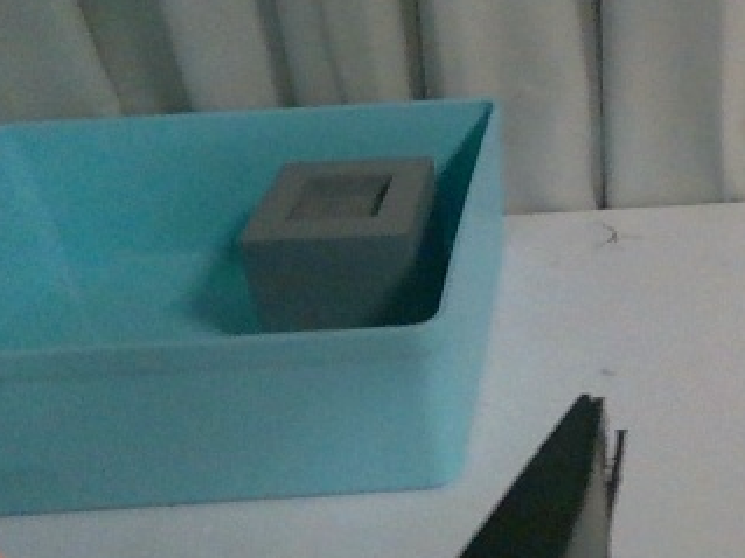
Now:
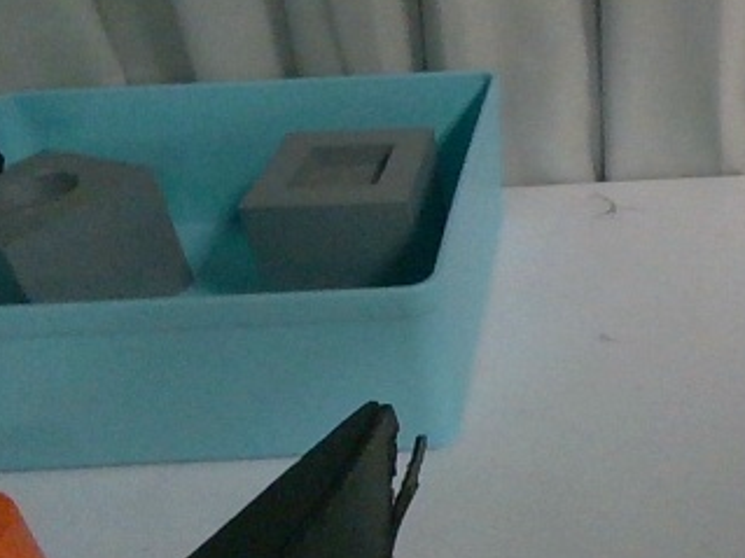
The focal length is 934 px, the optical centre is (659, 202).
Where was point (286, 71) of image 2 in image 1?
[283, 98]
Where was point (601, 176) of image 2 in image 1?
[602, 203]
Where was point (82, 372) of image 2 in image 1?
[75, 414]
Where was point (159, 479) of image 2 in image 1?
[154, 523]
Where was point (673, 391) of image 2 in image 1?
[679, 426]
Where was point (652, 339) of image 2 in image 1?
[657, 373]
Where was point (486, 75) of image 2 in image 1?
[487, 103]
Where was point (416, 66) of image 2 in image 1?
[415, 92]
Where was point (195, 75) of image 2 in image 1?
[191, 104]
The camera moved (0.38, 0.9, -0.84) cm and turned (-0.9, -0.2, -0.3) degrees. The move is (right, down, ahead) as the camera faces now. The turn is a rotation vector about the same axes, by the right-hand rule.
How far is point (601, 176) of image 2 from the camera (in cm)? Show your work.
Same point in image 1: (602, 203)
Lens distortion: small
Without the rotation = (602, 203) rotated by (0.9, 0.2, 0.3) degrees = (605, 188)
Disparity in y = 188 − 176 = 12 px
Pixels from centre = 188 − 202 = -14 px
Depth = (focal length × move down − pixels from centre × move ahead) / disparity = (934 × 0.9 − (-14) × (-0.84)) / 12 = (840.6 − 11.76) / 12 = 828.84 / 12 = 69.1 cm
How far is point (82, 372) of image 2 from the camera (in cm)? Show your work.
Same point in image 1: (75, 414)
Lens distortion: too large to triangulate
Estimated depth ≈ 41.3 cm
